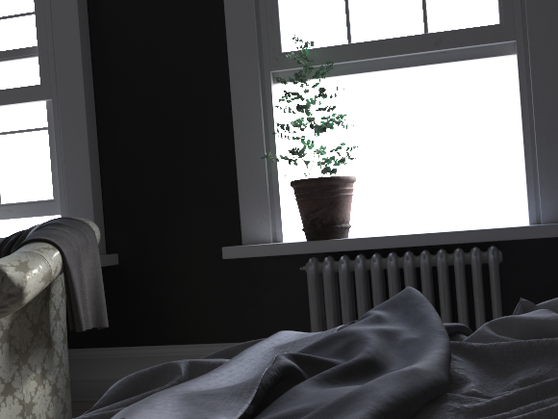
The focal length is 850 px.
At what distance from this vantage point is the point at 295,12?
4937 millimetres

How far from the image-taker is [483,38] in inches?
183

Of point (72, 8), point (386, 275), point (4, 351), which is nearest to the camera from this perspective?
point (4, 351)

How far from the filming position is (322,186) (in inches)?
183

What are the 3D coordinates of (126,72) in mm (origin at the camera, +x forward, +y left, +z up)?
(5288, 945, 845)

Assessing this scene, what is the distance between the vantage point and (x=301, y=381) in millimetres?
1657

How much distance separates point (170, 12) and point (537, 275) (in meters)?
2.65

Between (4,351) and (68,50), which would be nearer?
(4,351)

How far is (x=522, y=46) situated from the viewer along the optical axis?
460 centimetres

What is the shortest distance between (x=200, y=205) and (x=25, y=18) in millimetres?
1634

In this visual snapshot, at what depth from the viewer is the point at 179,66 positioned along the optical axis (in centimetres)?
520

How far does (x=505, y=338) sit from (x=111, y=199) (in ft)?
12.2

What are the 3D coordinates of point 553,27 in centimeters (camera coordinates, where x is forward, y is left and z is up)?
(454, -144, 95)

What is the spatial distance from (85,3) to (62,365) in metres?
2.32

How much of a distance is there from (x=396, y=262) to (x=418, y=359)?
2.93 meters

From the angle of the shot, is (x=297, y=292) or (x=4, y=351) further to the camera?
(x=297, y=292)

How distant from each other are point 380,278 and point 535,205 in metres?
0.92

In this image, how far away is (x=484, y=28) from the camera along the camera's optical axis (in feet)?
15.3

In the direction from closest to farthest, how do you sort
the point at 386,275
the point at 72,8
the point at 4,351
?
the point at 4,351
the point at 386,275
the point at 72,8

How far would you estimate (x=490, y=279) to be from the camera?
14.4 ft

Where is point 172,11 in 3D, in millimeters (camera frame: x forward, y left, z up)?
(5215, 648, 1205)

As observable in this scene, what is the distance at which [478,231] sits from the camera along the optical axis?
448 cm

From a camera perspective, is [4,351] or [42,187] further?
[42,187]
